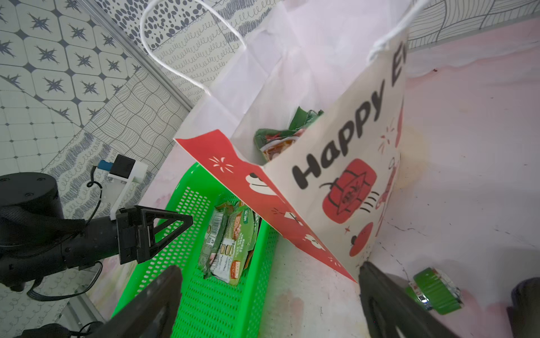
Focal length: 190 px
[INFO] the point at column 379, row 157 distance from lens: 13.2 centimeters.
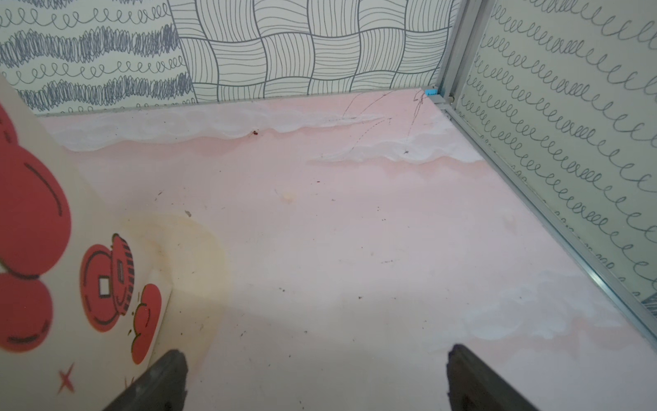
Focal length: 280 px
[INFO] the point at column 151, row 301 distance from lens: 16.4 centimeters.
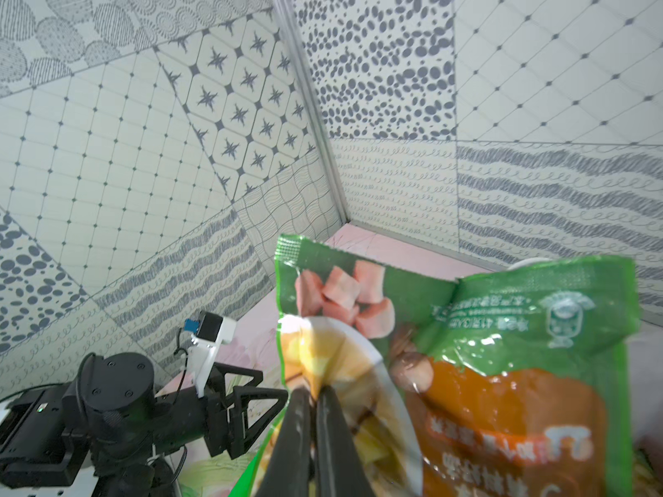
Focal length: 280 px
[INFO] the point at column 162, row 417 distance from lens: 29.9 centimeters.
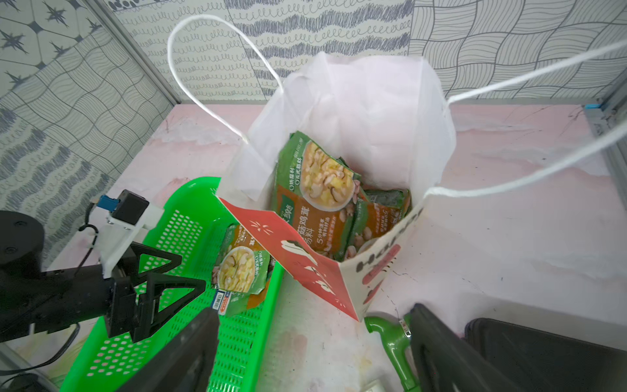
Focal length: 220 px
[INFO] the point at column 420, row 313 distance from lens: 8.6 centimeters.
